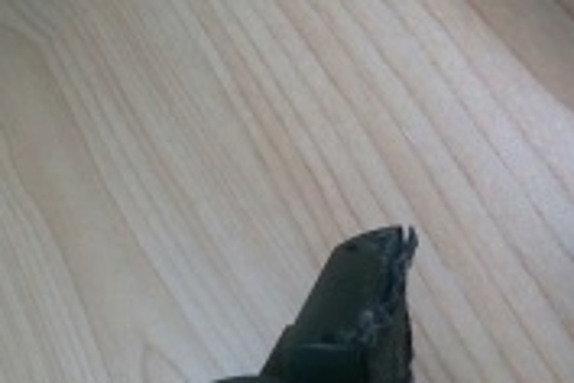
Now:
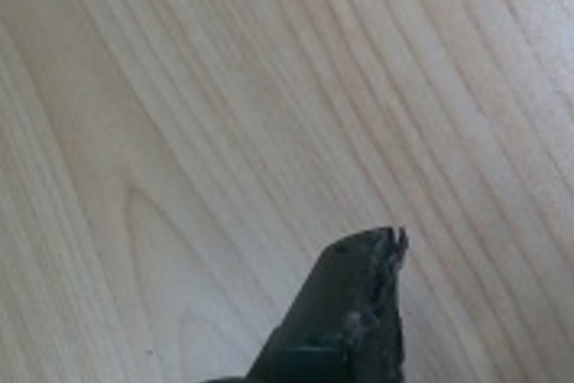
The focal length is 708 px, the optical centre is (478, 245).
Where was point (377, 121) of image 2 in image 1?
hidden
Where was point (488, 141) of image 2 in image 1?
[454, 289]
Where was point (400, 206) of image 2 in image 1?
hidden
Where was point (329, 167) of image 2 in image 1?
hidden
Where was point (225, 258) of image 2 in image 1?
out of view
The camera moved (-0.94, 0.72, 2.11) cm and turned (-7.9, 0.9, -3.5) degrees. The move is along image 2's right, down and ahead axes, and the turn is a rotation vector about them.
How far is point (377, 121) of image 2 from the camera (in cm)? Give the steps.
Same point in image 1: hidden, so can't triangulate
Depth by eye: about 13.6 cm
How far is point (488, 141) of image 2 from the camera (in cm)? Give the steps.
Same point in image 1: (454, 289)
Lens distortion: small
With the camera's turn undone = (454, 289) rotated by (7.9, -0.9, 3.5) degrees = (443, 189)
Disparity in y = 189 - 141 = 48 px
Pixels from centre = 189 - 245 = -56 px
Depth = (focal length * move down - pixels from centre * move ahead) / disparity = (708 * 0.72 - (-56) * 2.11) / 48 = (509.76 - (-118.16)) / 48 = 627.92 / 48 = 13.1 cm
